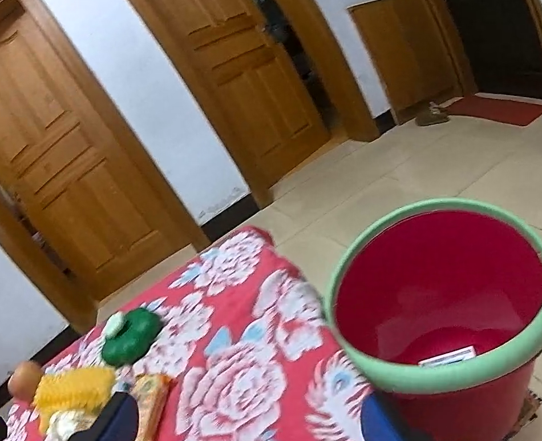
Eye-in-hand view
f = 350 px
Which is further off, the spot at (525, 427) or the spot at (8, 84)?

The more distant is the spot at (8, 84).

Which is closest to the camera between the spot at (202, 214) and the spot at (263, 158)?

It's the spot at (202, 214).

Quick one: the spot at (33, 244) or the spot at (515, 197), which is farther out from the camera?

The more distant is the spot at (33, 244).

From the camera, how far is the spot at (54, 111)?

Roughly 1.72 meters from the viewpoint.

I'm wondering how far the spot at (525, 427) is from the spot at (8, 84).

It comes to 2.68 meters.

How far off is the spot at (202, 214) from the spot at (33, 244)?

About 1.06 meters, straight-line.

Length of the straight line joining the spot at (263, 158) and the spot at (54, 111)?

approx 1.37 meters

